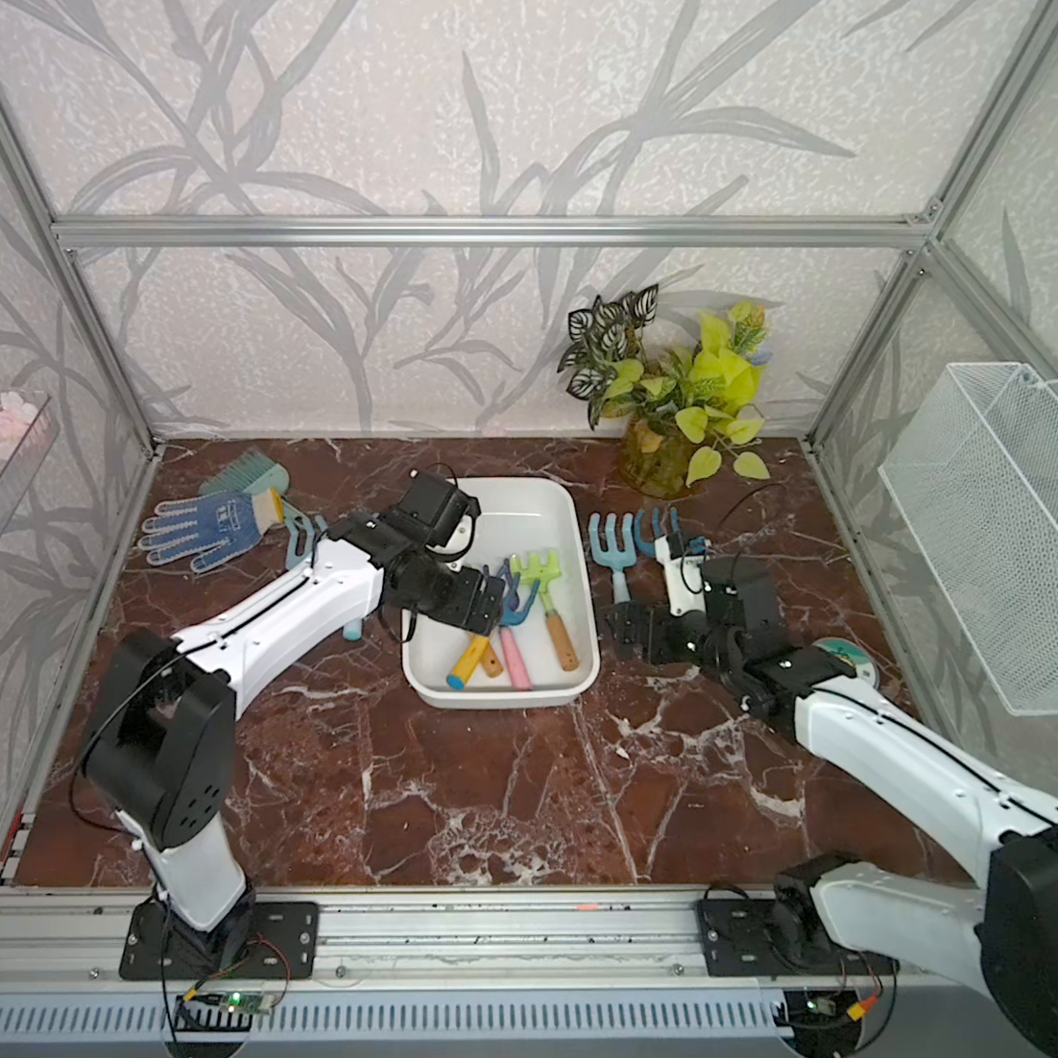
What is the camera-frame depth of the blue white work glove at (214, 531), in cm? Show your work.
Real size: about 22.8 cm
Edges: (141, 542), (286, 520)
Size in the image = sqrt((286 - 141)^2 + (542 - 520)^2) = 147 px
Focal length: about 710 px
Distance = focal length * real size / size in the image = 710 * 22.8 / 147 = 110.1 cm
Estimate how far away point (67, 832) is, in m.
0.826
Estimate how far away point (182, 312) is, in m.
1.073
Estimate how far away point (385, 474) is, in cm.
118.1
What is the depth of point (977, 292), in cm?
88.1
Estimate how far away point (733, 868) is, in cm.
80.5
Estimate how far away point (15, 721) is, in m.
0.918
